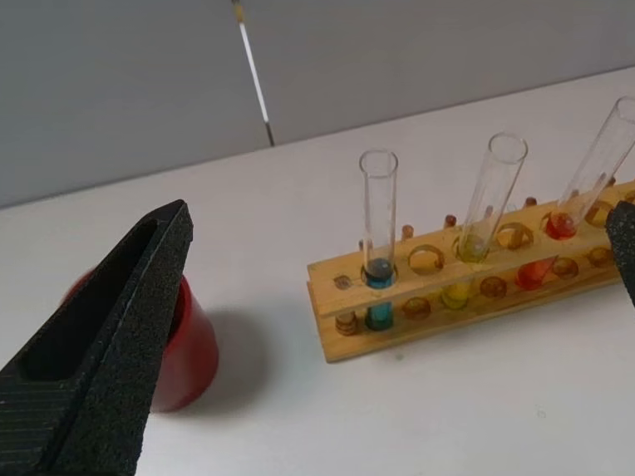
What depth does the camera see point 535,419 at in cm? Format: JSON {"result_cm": 35.4}
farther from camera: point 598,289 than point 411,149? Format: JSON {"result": false}
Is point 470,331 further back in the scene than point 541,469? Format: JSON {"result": true}
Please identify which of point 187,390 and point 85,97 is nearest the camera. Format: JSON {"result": "point 187,390"}
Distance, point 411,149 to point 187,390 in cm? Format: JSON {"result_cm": 28.8}
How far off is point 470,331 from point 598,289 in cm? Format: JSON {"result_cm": 10.8}
